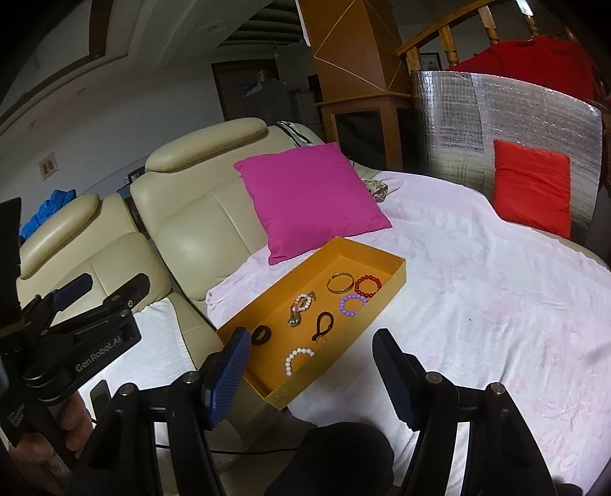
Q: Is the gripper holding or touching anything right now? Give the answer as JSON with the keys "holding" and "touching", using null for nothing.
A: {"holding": null, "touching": null}
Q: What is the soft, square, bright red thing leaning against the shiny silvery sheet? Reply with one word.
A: Cushion
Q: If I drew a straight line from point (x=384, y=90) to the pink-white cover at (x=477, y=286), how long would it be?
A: 910mm
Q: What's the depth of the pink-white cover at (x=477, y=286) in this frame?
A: 416mm
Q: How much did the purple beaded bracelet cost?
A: I can't tell the price of the purple beaded bracelet from the photo.
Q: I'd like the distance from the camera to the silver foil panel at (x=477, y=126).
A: 726mm
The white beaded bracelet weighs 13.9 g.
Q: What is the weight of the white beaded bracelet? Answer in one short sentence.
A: The white beaded bracelet weighs 13.9 g.
